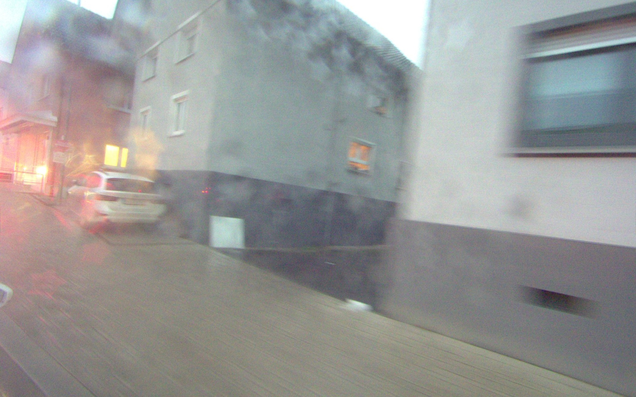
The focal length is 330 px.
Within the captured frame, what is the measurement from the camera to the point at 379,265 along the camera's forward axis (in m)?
8.87

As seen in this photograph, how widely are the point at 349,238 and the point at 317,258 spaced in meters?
2.76

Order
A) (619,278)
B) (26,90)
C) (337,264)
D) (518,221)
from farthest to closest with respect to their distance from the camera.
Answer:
1. (26,90)
2. (337,264)
3. (518,221)
4. (619,278)

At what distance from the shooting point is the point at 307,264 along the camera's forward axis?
10.7 m

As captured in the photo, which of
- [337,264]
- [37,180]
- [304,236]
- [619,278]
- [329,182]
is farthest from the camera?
[37,180]

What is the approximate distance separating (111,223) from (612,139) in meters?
9.13

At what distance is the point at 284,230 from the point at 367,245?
4313 millimetres

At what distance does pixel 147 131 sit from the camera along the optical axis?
41.2ft

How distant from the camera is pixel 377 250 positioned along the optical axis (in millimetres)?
12653

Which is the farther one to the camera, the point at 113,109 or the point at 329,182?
the point at 113,109

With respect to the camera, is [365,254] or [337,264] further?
[365,254]

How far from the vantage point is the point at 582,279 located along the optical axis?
10.3 ft

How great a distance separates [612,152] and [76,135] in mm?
20577

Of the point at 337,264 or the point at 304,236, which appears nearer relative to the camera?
the point at 337,264

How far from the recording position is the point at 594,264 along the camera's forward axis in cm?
310

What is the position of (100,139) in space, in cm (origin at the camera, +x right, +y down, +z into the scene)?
(-1172, -349, 1749)

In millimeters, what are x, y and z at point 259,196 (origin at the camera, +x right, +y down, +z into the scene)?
(-1744, -304, 9515)

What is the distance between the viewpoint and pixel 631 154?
119 inches

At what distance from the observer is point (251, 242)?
933cm

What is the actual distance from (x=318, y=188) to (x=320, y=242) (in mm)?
1830

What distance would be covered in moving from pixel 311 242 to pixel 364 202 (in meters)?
3.08

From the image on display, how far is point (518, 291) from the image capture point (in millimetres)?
3456

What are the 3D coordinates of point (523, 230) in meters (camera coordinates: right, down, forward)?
(2.21, 0.24, 3.55)
